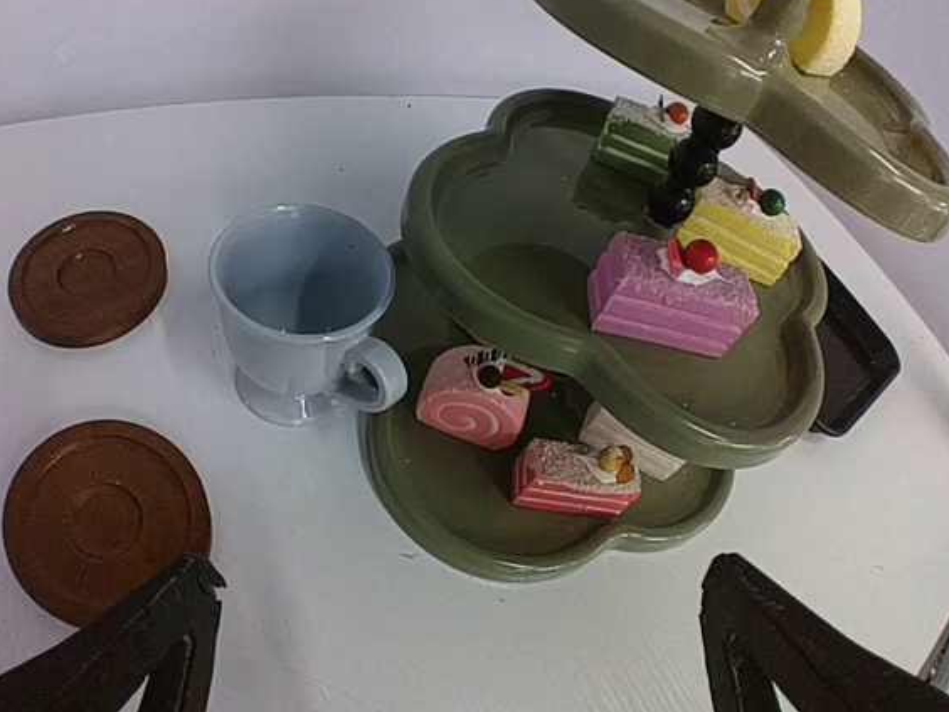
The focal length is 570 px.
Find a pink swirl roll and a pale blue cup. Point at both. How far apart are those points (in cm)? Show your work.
Pink swirl roll: at (470, 411), depth ~ 31.0 cm
Pale blue cup: at (302, 276), depth ~ 30.0 cm
Difference in the image plane ~ 11.7 cm
Depth difference = 31.0 - 30.0 = 1.0 cm
Straight-line distance = sqrt(difference in the image plane**2 + depth difference**2) = sqrt(11.7**2 + 1.0**2) = 11.7 cm
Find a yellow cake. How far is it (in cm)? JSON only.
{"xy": [758, 243], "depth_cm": 26.5}
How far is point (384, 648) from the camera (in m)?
0.234
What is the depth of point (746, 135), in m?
0.836
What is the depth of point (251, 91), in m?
0.509
